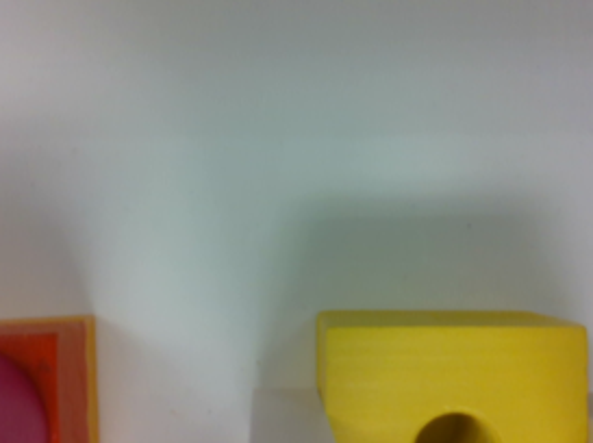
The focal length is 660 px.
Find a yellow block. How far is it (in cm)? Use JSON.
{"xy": [446, 400], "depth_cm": 12.6}
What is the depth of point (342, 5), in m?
0.158
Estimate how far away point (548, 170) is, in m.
0.158
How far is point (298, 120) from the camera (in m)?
0.157
